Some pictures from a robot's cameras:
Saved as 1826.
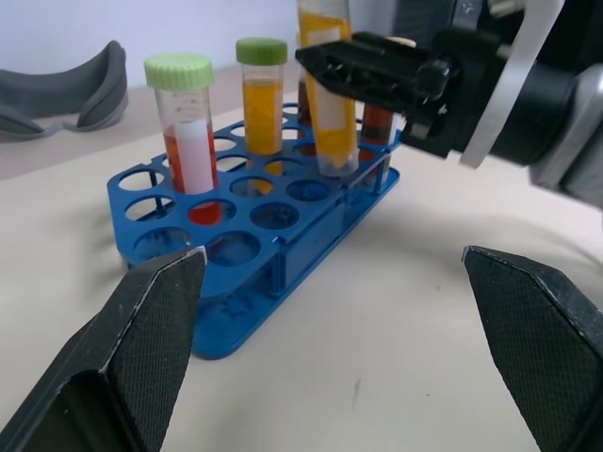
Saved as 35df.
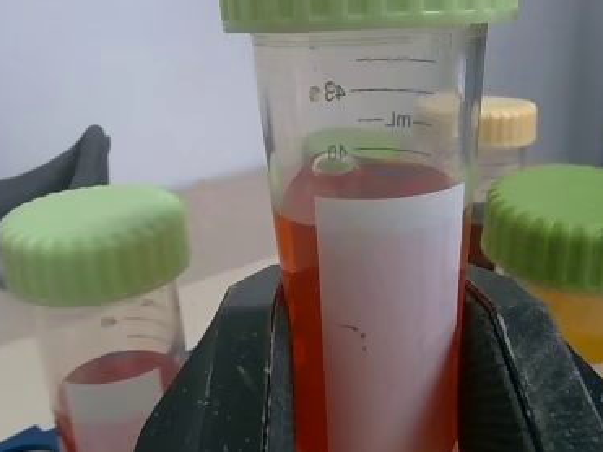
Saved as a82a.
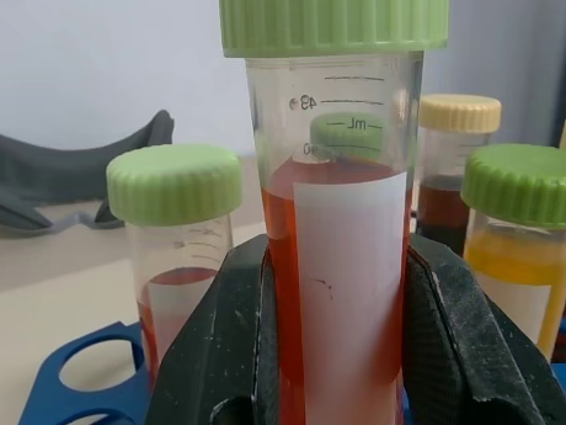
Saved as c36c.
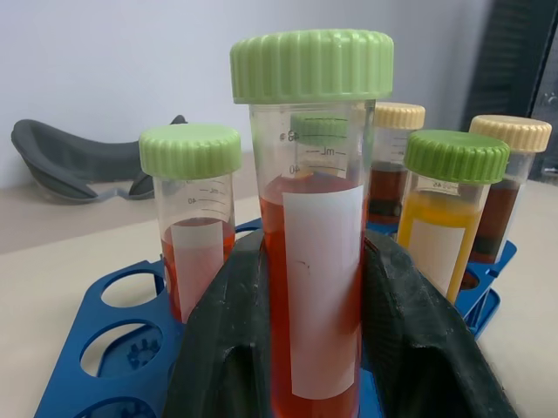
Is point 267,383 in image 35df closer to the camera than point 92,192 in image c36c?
yes

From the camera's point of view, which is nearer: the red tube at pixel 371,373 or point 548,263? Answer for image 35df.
red tube at pixel 371,373

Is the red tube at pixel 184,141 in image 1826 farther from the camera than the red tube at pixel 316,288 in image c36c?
yes

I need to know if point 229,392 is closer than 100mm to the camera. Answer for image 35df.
yes

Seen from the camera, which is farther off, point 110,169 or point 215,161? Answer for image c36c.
point 110,169

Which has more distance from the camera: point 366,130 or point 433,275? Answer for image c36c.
point 433,275

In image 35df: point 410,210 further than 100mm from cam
no

